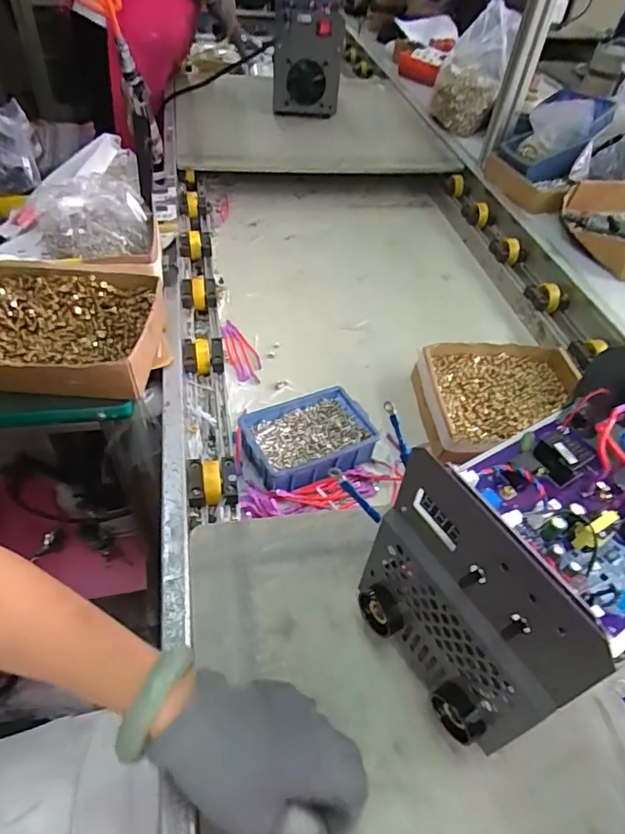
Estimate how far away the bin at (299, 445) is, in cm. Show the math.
Opposite edges: (244, 455), (368, 417)
Actual span ≈ 15.6 cm
Span in the image = √((368 − 244)² + (455 − 417)²) = 130 px
Focal length ≈ 520 px
Depth = focal length × actual span ÷ span in the image = 520 × 15.6 ÷ 130 = 62.4 cm
